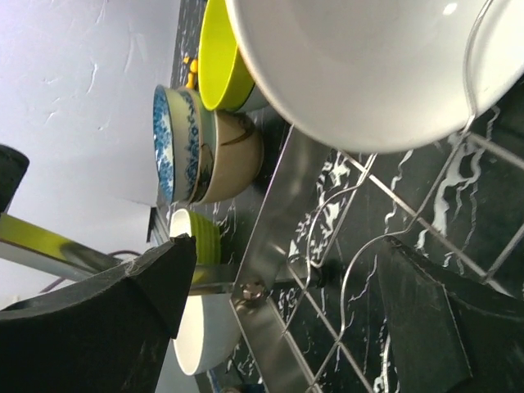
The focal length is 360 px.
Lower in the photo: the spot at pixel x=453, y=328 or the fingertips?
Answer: The spot at pixel x=453, y=328 is lower in the photo.
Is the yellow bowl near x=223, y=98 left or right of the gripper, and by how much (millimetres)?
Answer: 53 mm to the left, more or less.
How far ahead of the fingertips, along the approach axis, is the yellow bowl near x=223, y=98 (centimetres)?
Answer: Approx. 16.1 cm.
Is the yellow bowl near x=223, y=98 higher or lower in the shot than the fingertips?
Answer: In the shot, the yellow bowl near x=223, y=98 appears higher than the fingertips.
